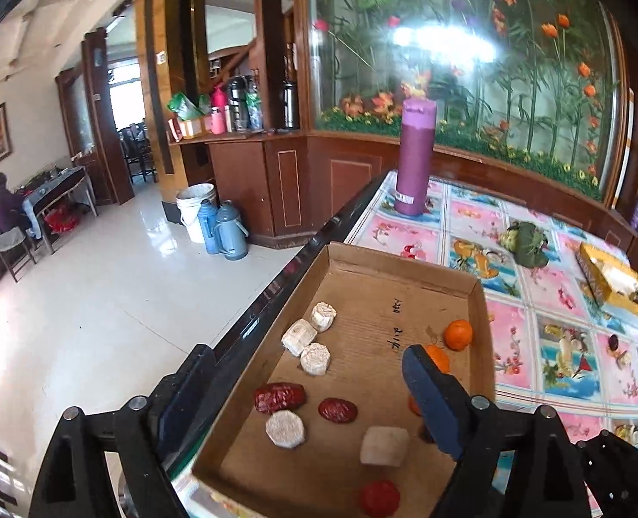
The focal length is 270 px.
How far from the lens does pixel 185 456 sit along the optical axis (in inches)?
6.14

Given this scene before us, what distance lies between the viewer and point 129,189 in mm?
2784

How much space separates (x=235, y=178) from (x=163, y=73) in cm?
103.5

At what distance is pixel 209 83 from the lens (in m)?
1.578

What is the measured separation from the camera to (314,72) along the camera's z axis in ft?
3.909

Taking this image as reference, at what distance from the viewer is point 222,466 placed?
0.507 feet

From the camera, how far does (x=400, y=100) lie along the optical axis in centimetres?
110.0

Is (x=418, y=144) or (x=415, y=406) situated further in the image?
(x=418, y=144)

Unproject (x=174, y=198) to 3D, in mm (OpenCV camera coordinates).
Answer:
(-1197, -520, 1945)

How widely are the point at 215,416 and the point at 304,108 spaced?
1.466 metres

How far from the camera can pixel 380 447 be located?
0.485ft

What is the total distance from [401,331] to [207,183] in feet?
6.195

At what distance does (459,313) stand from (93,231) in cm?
328.6

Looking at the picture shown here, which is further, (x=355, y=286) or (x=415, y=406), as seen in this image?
(x=355, y=286)

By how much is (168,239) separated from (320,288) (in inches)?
78.24

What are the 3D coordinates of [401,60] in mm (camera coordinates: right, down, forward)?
(413, -981, 987)

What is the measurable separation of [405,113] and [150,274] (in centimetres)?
177.4

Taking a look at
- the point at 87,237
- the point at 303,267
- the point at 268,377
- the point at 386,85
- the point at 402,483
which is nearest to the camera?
the point at 402,483

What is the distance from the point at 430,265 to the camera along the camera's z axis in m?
0.306

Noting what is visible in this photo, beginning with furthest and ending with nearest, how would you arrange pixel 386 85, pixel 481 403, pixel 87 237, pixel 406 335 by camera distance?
pixel 87 237
pixel 386 85
pixel 406 335
pixel 481 403

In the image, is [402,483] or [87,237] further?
[87,237]

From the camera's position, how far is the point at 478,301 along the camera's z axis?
0.269m

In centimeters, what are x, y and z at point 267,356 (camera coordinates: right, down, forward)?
(-4.6, 8.7, 22.4)
